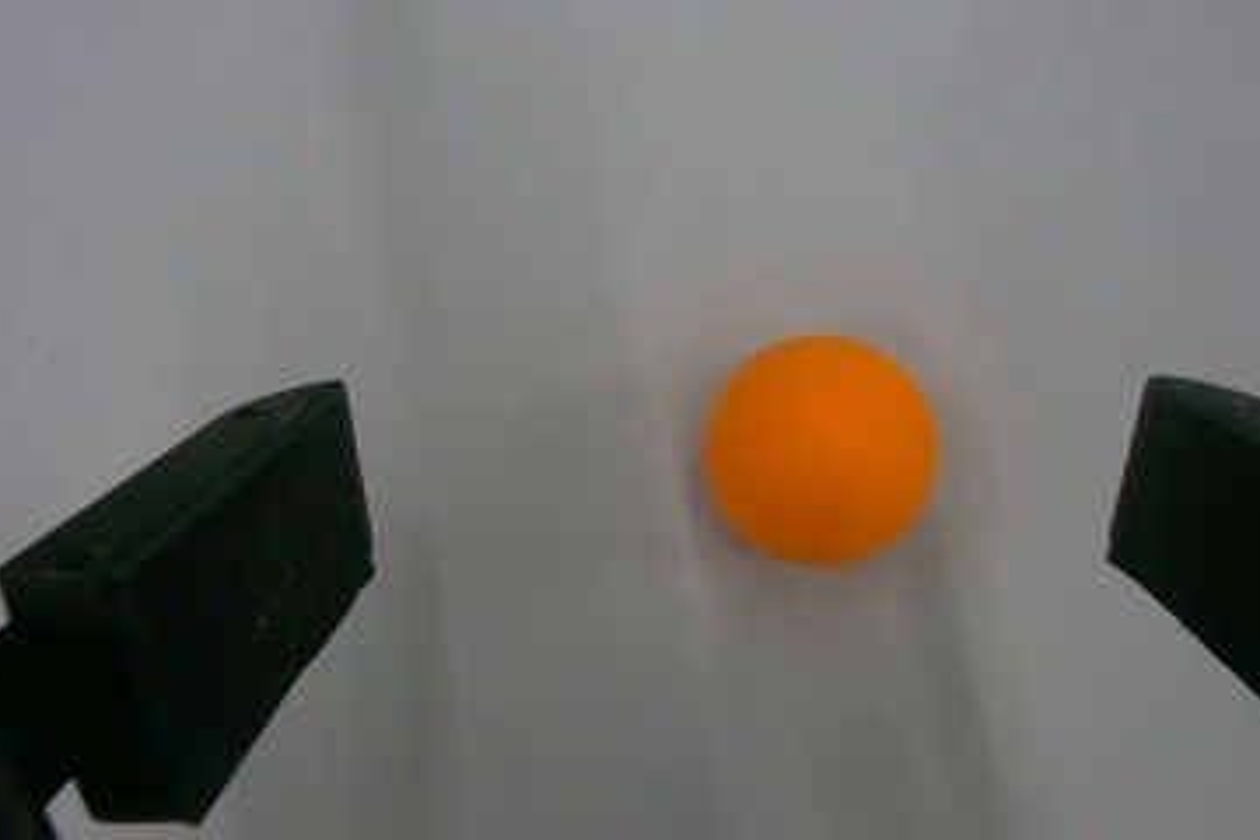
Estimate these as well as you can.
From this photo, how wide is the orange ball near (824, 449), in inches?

1.5

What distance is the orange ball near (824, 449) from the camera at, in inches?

4.7

